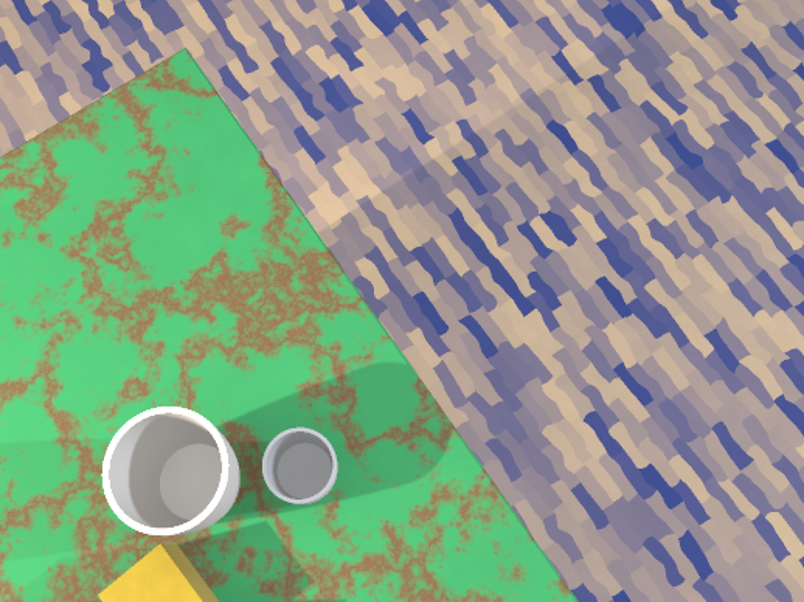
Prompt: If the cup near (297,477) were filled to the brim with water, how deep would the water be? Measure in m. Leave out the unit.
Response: 0.041

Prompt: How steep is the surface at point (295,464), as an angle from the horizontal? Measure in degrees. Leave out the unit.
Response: 0

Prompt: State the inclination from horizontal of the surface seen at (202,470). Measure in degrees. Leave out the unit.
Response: 0

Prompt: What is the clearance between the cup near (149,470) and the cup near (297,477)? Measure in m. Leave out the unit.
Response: 0.016

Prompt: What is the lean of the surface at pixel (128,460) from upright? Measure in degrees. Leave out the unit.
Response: 3

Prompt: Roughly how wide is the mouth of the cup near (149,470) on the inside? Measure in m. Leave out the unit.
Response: 0.068

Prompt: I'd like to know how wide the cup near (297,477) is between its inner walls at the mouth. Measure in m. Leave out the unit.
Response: 0.044

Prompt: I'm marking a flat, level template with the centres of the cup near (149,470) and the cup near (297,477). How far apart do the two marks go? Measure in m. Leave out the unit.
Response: 0.076

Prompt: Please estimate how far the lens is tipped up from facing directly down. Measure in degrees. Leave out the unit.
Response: 16

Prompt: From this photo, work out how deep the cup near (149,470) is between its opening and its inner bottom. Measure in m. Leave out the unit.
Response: 0.095

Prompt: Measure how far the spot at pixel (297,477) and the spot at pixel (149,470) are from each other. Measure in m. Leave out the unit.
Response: 0.101

